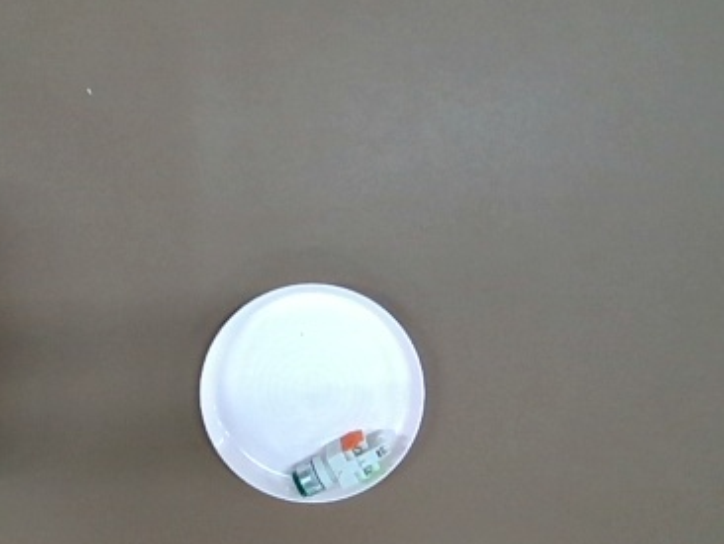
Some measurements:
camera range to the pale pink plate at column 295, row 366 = 63.6 cm.
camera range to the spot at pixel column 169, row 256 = 62.5 cm.
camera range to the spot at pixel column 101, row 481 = 63.5 cm.
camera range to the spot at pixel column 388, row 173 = 63.2 cm.
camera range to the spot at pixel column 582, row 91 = 63.8 cm.
